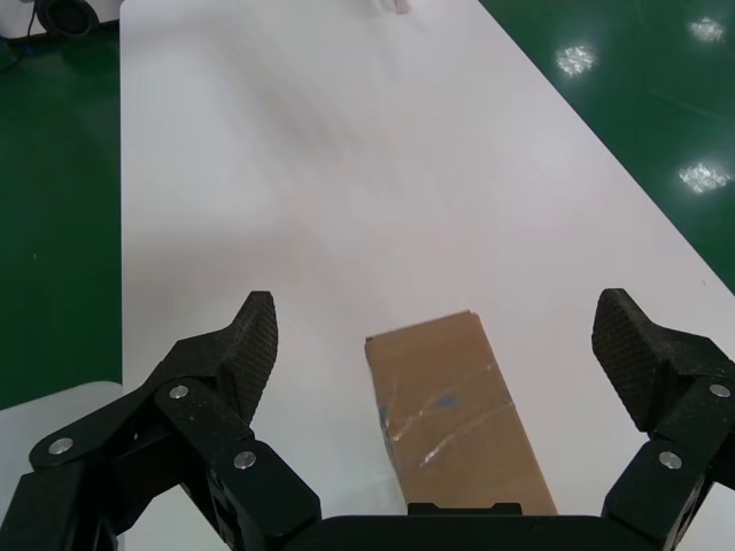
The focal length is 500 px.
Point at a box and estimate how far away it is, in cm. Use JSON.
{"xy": [458, 448], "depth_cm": 18.4}
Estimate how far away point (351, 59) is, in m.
0.726
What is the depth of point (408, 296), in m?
0.505
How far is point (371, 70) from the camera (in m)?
0.707
